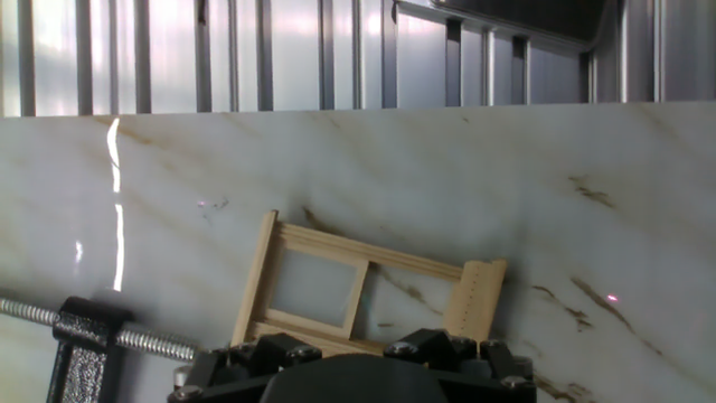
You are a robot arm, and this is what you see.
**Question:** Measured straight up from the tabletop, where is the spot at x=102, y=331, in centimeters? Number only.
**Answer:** 2.4

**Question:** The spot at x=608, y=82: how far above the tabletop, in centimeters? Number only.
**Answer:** 0.0

